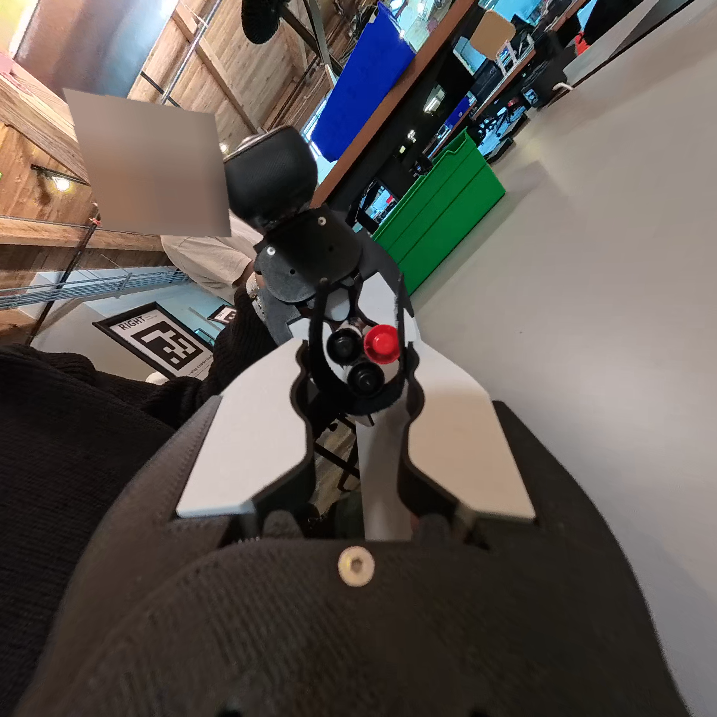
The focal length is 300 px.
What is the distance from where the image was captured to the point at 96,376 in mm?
324

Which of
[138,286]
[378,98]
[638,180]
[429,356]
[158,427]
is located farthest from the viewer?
[138,286]

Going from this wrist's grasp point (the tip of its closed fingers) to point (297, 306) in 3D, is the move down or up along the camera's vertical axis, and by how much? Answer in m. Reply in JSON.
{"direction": "up", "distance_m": 0.031}

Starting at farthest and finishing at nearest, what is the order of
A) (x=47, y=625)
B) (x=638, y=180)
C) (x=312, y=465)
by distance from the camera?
(x=638, y=180), (x=47, y=625), (x=312, y=465)

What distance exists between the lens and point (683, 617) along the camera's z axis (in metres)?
0.079

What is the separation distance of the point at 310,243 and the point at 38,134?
2547 mm

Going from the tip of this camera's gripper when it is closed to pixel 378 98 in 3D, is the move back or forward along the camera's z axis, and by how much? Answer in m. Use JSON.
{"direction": "forward", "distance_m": 0.548}

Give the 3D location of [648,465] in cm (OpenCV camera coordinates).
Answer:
(10.1, 3.7, 10.5)

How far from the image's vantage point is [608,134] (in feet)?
0.958

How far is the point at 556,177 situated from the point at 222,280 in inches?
45.10

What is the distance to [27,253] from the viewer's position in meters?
3.122

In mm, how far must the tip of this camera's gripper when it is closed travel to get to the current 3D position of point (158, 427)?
249

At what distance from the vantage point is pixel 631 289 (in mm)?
156

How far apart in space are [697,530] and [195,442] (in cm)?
14.2

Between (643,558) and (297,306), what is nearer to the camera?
(643,558)

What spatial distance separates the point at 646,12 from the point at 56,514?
0.897m

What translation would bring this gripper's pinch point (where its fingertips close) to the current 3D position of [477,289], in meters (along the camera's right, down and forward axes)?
(0.121, -0.063, 0.159)

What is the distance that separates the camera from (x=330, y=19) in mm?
4572

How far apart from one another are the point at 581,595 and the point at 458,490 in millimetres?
25

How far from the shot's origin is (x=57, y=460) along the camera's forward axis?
0.724ft

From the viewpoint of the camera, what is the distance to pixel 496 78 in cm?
343.9

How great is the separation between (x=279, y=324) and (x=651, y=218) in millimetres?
237

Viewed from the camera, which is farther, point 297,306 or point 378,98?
point 378,98

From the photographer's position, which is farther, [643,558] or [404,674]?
[643,558]

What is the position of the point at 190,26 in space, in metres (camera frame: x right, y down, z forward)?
(-1.577, -3.121, 2.826)

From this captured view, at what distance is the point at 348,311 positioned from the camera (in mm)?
241

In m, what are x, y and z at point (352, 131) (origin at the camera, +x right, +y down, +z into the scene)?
(-0.014, -0.561, 0.744)
